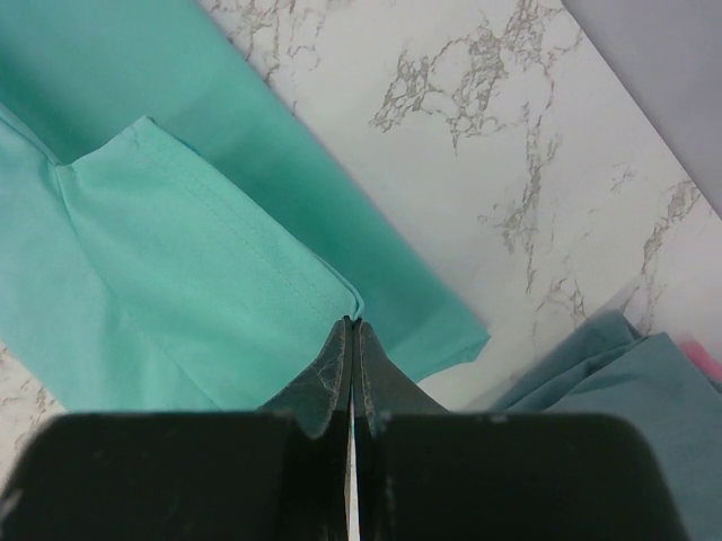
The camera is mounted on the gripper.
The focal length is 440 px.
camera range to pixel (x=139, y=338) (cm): 24.4
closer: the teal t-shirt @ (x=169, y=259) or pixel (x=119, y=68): teal t-shirt @ (x=169, y=259)
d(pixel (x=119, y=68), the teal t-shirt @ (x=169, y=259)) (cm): 12.4
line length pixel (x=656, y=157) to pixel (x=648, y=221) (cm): 4.2
